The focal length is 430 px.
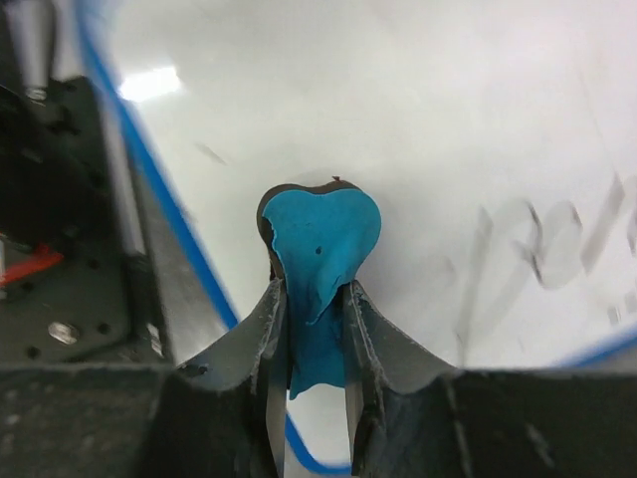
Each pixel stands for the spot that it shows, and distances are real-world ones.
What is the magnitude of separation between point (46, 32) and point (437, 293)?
1.153ft

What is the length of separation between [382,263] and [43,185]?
17.7 centimetres

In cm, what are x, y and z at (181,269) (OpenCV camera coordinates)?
(-8.1, 1.8, 25.4)

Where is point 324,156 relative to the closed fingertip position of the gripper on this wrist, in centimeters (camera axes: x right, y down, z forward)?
(0.2, -4.4, -0.7)

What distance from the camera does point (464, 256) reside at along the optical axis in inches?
6.69

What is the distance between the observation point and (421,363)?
78 millimetres

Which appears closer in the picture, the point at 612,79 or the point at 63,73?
the point at 612,79

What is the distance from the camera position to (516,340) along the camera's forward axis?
0.635 feet

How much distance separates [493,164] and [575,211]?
4.7 centimetres

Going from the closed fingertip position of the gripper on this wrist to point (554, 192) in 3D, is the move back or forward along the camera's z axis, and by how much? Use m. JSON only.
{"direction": "forward", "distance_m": 0.020}

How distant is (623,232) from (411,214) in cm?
10.3

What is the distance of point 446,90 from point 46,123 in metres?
0.274

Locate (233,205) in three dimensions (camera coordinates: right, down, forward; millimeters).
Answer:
(-28, -11, 143)

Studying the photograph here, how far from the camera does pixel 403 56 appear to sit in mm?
137

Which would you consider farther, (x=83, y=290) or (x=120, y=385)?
(x=83, y=290)

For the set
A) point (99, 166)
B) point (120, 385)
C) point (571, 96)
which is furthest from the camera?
point (99, 166)

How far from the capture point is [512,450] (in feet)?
0.100

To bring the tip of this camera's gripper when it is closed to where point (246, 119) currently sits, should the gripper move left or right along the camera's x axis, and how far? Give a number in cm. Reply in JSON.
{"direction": "left", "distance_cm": 2.2}

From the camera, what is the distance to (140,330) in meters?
0.243

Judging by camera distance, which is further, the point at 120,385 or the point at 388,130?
the point at 388,130

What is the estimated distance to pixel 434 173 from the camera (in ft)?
0.504

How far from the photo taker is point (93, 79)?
30.8 centimetres

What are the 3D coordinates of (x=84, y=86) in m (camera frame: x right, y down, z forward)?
(-0.165, -0.108, 0.303)

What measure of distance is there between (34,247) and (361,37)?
225mm

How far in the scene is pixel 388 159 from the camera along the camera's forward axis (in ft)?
0.486

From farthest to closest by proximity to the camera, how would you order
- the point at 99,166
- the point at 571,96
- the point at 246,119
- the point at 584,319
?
the point at 99,166
the point at 584,319
the point at 571,96
the point at 246,119

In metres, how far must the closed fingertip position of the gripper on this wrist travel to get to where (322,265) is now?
0.017
